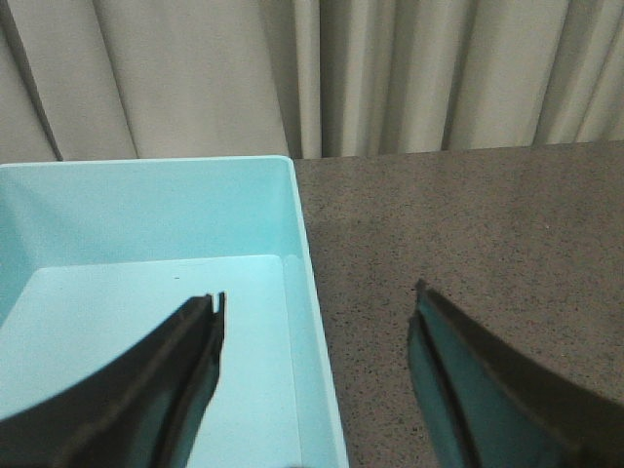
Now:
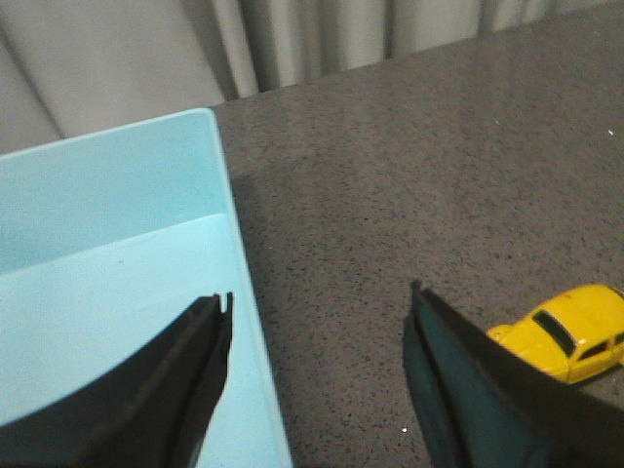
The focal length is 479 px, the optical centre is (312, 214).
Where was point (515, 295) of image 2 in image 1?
hidden
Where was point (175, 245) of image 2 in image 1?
[227, 275]
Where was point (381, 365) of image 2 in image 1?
[414, 430]
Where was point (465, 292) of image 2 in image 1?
hidden
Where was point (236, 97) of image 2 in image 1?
[300, 158]
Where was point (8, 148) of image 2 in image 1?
[88, 160]
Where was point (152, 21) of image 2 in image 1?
[246, 77]
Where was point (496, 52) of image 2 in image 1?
[550, 164]
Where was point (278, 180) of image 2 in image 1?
[331, 237]
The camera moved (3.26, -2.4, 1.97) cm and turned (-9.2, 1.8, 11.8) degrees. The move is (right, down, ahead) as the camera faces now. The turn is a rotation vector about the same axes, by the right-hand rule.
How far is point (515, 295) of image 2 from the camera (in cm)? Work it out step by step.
Same point in image 1: hidden, so can't triangulate
Depth by eye ~ 33.1 cm
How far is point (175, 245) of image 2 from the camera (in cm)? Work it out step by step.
Same point in image 1: (227, 275)
Lens distortion: small
Without the rotation = (227, 275) rotated by (9.2, -1.8, -11.8) degrees = (219, 216)
Parallax in x = 219 - 175 = 44 px
Pixels from centre = 219 - 312 = -93 px
Depth = (focal length * move right - pixels from centre * move ahead) / parallax = (479 * 3.26 - (-93) * 1.97) / 44 = (1561.54 - (-183.21)) / 44 = 1744.75 / 44 = 39.7 cm
